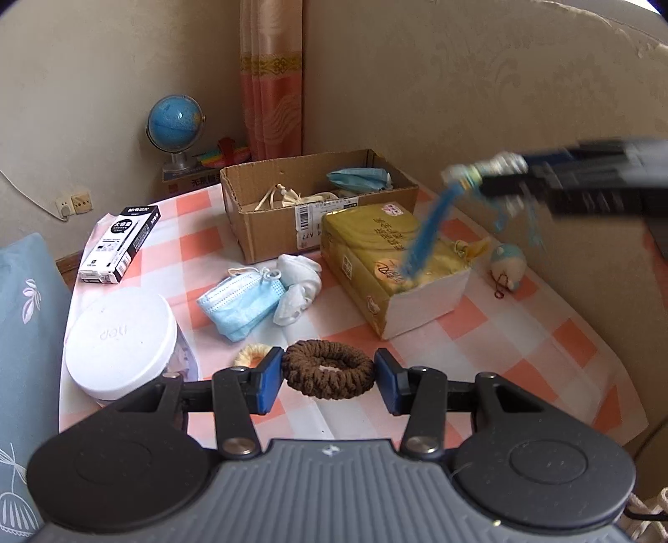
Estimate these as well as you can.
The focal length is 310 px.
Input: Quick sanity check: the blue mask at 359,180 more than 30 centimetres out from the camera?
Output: yep
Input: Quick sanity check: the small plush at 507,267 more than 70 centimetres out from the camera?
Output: nope
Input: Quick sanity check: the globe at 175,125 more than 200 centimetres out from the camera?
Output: nope
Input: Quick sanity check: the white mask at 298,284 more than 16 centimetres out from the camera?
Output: yep
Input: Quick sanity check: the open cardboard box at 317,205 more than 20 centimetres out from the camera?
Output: yep
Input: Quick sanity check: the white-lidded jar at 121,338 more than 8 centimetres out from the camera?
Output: yep
